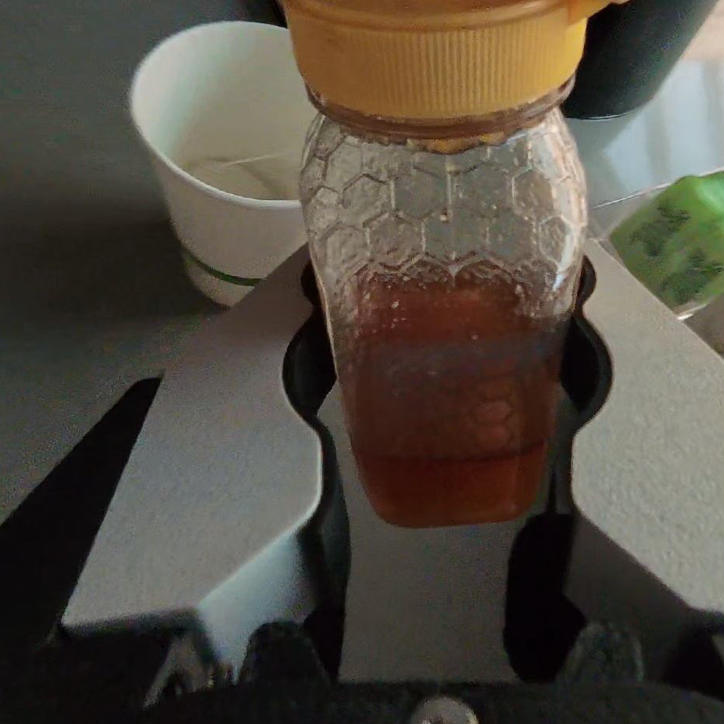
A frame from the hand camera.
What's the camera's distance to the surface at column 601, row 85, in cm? 39.6 centimetres
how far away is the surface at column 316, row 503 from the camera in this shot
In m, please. 0.076 metres
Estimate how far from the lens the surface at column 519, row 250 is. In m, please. 0.085 metres
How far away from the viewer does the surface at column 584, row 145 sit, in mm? 409 millimetres
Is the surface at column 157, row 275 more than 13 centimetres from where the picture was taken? yes
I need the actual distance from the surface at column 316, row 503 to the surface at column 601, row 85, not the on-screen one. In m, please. 0.418 metres
